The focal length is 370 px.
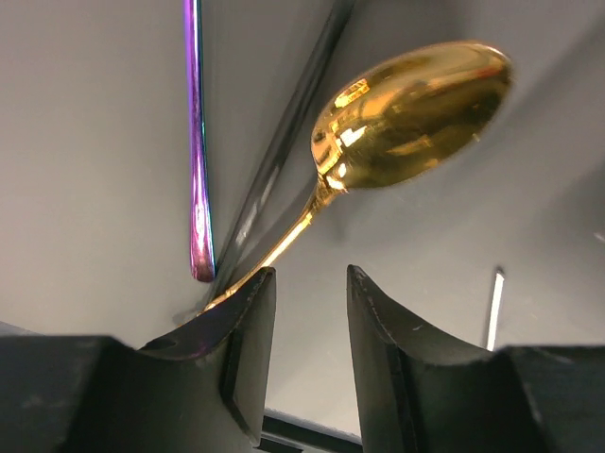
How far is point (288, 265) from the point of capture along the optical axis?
0.170 m

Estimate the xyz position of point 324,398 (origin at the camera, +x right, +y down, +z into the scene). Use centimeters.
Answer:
(1.2, 11.9, 25.5)

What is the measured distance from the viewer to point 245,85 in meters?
0.117

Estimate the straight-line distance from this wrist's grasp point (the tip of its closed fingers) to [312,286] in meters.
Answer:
0.031

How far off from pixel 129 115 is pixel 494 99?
11.5 cm

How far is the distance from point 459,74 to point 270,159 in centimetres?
6.8

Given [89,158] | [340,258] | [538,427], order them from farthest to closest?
[340,258]
[89,158]
[538,427]

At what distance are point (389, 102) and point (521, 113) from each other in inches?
1.94

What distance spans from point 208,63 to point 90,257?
0.385 ft

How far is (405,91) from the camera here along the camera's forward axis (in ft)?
0.313

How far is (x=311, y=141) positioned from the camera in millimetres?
118

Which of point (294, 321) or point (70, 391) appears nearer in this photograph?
point (70, 391)

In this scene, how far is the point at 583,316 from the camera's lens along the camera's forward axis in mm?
177

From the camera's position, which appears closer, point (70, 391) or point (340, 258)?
point (70, 391)

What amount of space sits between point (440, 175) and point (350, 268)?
0.048 metres

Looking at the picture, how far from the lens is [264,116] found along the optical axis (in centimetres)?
12.3

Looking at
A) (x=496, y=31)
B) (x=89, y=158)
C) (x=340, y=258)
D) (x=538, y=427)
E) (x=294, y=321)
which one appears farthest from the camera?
(x=294, y=321)

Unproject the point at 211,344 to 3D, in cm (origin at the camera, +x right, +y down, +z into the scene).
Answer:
(-1.9, 2.3, 7.2)

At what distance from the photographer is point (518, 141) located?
0.121 metres

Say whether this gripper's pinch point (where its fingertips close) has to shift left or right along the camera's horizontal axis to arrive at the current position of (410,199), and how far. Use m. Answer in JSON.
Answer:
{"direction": "right", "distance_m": 0.039}

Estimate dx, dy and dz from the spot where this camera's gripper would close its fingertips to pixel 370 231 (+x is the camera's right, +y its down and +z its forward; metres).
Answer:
(0.025, -0.017, 0.004)

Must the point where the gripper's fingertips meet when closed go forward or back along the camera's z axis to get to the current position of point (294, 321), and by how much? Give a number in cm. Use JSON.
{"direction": "forward", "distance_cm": 4.9}

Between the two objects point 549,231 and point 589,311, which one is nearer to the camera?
point 549,231

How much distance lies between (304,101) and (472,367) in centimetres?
10.0

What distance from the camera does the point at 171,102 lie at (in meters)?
0.122

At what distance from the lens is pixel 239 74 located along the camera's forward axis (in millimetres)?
114

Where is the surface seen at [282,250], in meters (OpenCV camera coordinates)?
(-0.011, 0.010, 0.164)
